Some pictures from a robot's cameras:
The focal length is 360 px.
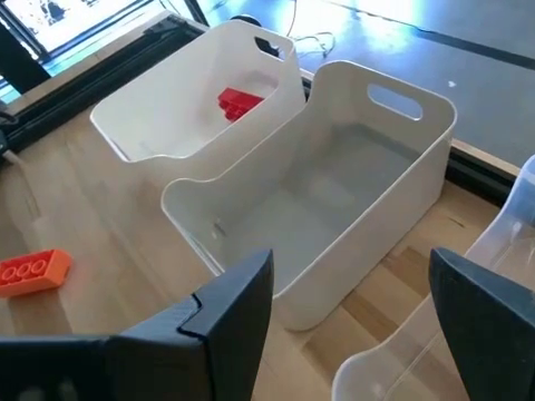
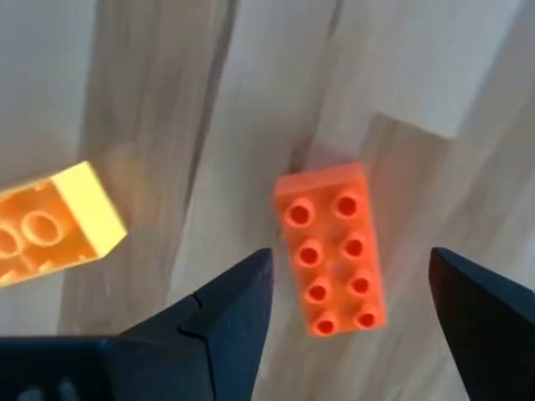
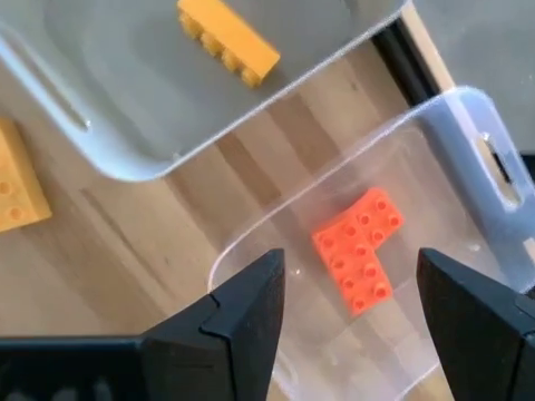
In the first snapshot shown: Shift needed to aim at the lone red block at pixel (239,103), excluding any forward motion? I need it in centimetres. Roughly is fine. Depth aside, aligning with the lone red block at pixel (239,103) needs a move of 10 cm to the left and 2 cm up.
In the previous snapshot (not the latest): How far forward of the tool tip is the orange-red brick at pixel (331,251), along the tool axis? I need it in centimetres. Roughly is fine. Counting only the direction the gripper points, the orange-red brick at pixel (331,251) is ahead of the jaw tips by 1 cm.
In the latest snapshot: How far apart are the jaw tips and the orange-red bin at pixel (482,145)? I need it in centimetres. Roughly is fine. The distance from the fingertips to the orange-red bin at pixel (482,145) is 17 cm.
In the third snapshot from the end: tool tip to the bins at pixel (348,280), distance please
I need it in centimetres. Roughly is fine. The bins at pixel (348,280) lies roughly 15 cm from the fingertips.
